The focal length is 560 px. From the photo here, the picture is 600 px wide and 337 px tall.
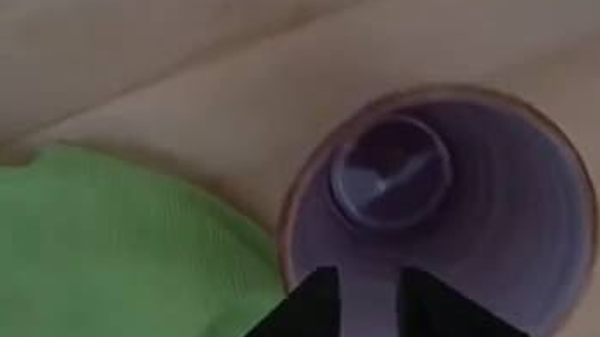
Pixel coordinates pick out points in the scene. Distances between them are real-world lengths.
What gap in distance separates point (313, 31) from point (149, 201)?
0.097 m

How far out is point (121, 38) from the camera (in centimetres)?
24.0

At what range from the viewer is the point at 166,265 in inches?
8.01

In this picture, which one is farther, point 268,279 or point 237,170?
point 237,170

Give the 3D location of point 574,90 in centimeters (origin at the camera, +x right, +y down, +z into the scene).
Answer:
(12.1, -3.4, 24.3)

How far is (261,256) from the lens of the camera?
228 mm

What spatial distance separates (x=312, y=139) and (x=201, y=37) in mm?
63

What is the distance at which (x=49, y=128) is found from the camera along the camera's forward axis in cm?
24.9

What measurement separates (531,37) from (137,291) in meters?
0.191

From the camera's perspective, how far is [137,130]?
0.816 ft

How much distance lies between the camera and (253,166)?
25.2 centimetres

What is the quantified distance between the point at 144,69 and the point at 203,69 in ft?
0.082

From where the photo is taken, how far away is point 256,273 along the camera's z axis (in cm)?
21.5

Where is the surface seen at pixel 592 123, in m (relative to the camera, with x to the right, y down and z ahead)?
(0.130, -0.020, 0.246)

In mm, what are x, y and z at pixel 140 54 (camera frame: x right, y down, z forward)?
(-67, -48, 241)

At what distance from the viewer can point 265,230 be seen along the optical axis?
25.2cm

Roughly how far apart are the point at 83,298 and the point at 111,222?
32 mm

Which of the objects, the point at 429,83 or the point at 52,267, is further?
the point at 429,83

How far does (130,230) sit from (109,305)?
1.17 inches

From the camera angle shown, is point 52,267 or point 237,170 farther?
point 237,170

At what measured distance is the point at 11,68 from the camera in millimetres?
243
